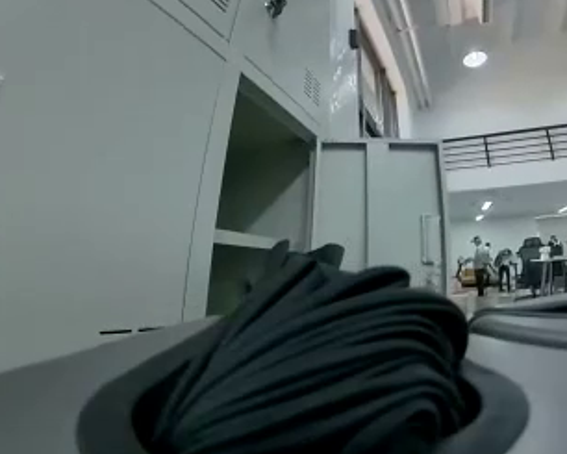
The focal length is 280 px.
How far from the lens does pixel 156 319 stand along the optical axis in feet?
0.82

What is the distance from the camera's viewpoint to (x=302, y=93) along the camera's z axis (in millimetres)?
480

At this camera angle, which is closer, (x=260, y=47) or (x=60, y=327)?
(x=60, y=327)

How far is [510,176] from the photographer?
4558mm

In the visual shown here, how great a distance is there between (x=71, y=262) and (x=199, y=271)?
0.421ft

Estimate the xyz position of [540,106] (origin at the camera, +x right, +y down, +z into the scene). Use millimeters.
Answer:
(5073, -2150, 3901)

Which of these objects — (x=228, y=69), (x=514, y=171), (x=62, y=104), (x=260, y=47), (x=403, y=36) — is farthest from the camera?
(x=514, y=171)

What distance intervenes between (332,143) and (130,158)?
39.9 cm

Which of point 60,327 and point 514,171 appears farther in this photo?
point 514,171

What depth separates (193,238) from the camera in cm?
28.8

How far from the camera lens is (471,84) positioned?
460.6 centimetres

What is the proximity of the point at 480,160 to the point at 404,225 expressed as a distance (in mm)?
5951

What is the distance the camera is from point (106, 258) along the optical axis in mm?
212

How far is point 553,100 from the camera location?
3.73 m

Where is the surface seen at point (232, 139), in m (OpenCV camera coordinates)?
(-0.119, -0.197, 0.613)

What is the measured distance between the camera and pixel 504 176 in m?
4.62

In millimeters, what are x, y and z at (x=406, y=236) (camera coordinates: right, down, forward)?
(223, 22, 486)

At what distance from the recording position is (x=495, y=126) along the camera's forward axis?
4.45 m

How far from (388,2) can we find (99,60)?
4.91 m

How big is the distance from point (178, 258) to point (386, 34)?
485.4 cm

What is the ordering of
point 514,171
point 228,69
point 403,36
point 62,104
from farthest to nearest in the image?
point 514,171
point 403,36
point 228,69
point 62,104

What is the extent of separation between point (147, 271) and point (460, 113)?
20.770ft

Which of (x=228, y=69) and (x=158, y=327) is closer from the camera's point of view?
(x=158, y=327)
